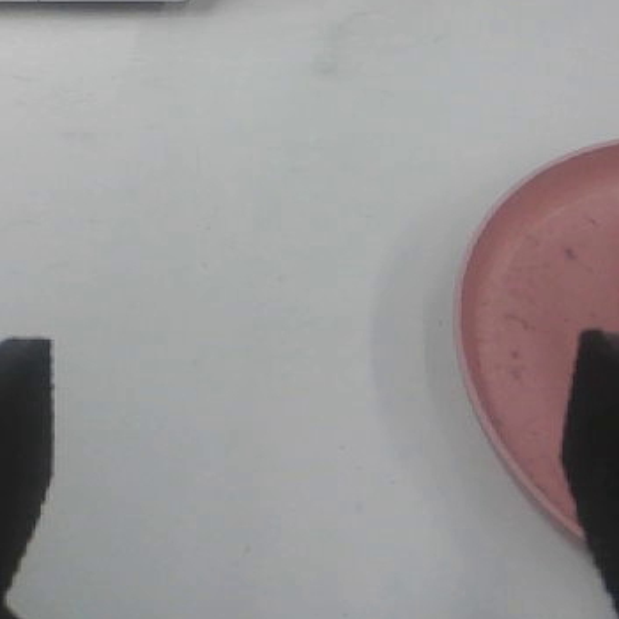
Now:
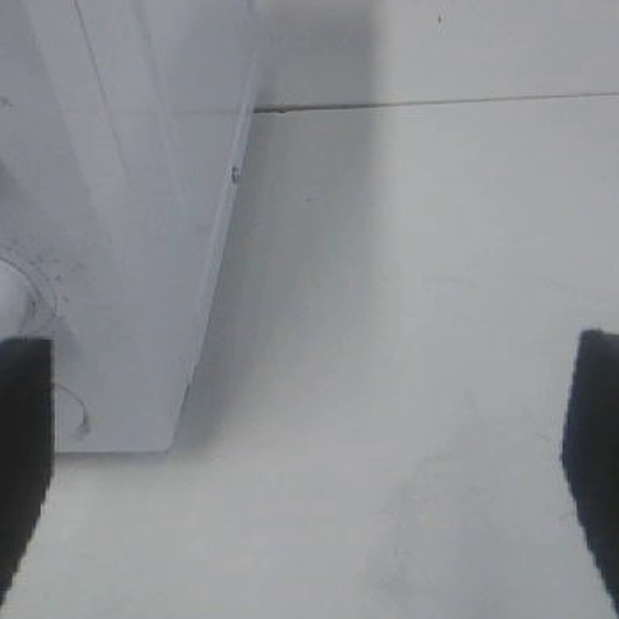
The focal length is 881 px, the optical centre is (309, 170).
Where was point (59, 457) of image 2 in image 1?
[114, 6]
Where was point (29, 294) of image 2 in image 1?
out of view
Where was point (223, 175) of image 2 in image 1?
out of view
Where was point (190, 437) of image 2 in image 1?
[199, 4]
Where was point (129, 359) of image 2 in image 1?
out of view
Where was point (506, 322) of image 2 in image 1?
out of view
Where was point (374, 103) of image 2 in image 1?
out of view
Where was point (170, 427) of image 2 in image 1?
out of view
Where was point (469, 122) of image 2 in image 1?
out of view
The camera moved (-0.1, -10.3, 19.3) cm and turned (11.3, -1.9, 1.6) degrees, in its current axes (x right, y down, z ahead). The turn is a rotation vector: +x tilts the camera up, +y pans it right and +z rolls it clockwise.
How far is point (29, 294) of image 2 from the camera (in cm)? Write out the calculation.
Same point in image 1: out of view, so can't triangulate
Depth by eye ≈ 28.9 cm
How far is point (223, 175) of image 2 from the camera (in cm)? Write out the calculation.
Same point in image 1: out of view, so can't triangulate
Depth by eye ≈ 44.0 cm
